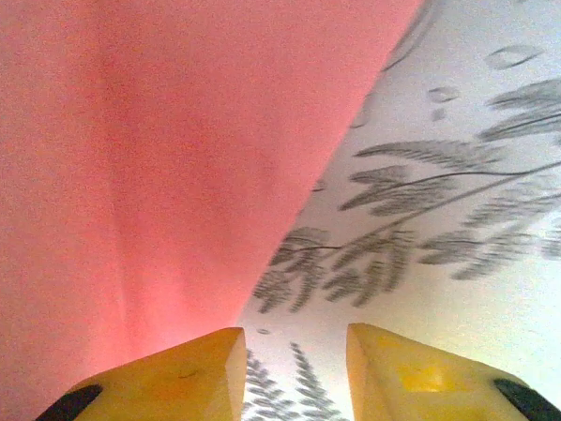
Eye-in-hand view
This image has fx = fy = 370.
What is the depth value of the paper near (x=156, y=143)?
About 10.5 cm.
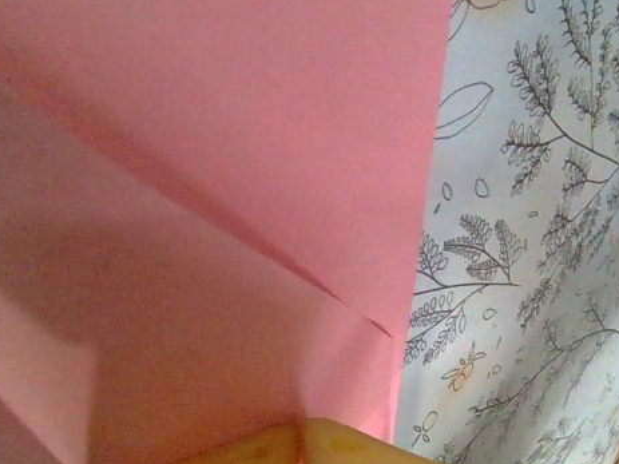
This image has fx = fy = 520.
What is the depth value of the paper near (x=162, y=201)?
About 6.1 cm.
